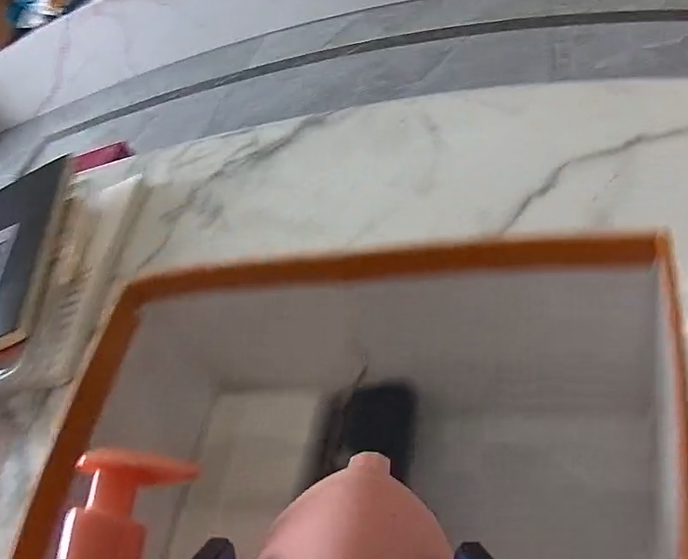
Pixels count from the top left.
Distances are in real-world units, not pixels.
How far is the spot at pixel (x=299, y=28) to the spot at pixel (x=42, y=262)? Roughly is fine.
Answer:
55 inches
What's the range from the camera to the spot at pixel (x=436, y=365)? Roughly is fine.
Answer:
10 inches
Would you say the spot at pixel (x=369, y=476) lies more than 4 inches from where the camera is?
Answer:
yes
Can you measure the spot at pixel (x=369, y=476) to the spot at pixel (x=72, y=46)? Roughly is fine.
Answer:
83 inches
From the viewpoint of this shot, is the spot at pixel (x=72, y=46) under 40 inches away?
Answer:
no
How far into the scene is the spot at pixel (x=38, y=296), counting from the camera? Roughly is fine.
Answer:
17 inches
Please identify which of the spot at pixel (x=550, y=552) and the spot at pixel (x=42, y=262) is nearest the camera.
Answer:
the spot at pixel (x=550, y=552)
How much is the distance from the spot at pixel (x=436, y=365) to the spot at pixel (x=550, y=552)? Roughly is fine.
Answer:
4 inches
